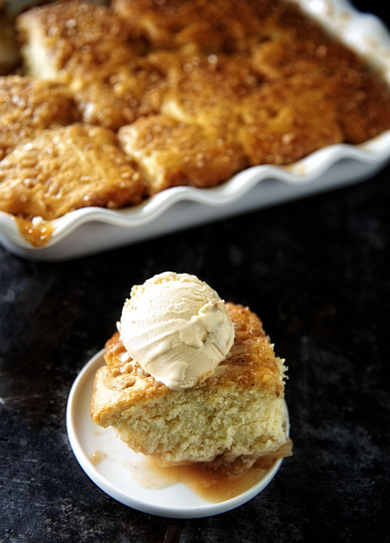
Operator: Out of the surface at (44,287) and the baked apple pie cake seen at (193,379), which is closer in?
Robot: The baked apple pie cake seen at (193,379) is in front.
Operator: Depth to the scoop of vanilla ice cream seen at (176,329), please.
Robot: Its depth is about 46.8 cm.
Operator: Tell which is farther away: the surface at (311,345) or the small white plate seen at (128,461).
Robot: The surface at (311,345) is deeper.
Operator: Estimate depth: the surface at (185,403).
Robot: Close to 47.9 cm.
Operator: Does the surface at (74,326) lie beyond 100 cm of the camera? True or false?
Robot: false
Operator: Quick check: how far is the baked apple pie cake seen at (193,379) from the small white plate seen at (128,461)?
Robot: About 7.4 cm apart.
